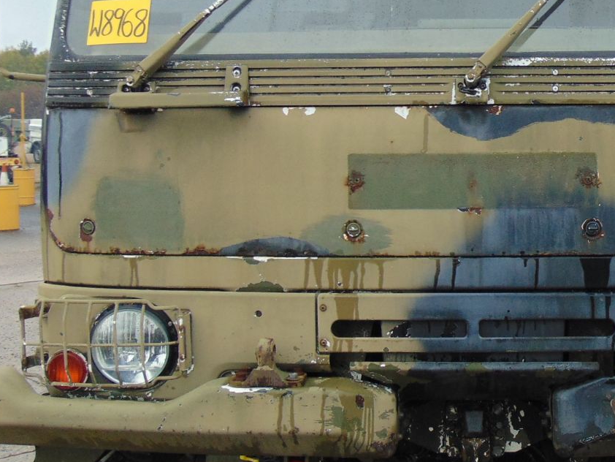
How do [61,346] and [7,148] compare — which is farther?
[7,148]

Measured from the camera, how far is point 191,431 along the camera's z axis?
2514mm

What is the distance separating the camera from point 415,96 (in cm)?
261

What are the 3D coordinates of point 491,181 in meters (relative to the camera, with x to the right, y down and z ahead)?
(0.48, -0.13, 2.58)

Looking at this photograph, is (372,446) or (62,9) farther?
(62,9)

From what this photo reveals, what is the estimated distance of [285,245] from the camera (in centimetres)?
269

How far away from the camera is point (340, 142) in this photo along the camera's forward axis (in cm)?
265

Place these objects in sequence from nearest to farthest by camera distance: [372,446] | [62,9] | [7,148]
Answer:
[372,446], [62,9], [7,148]

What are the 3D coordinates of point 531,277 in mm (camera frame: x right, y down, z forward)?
(578, 122, 2566)

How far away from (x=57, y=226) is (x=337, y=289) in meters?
0.78

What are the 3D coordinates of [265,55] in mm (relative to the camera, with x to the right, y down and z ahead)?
(-111, -473, 2747)

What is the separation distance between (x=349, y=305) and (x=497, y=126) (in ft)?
1.97

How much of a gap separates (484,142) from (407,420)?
77 cm

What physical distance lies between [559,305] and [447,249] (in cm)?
32

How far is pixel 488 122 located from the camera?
2.58m

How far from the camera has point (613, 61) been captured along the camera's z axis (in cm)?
258

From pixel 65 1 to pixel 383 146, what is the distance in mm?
1047

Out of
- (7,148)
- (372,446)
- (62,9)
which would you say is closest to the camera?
(372,446)

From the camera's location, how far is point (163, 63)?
278 centimetres

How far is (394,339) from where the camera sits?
2.61 metres

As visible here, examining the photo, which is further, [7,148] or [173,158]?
[7,148]

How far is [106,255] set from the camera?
9.16ft

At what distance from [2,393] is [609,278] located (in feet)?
5.11
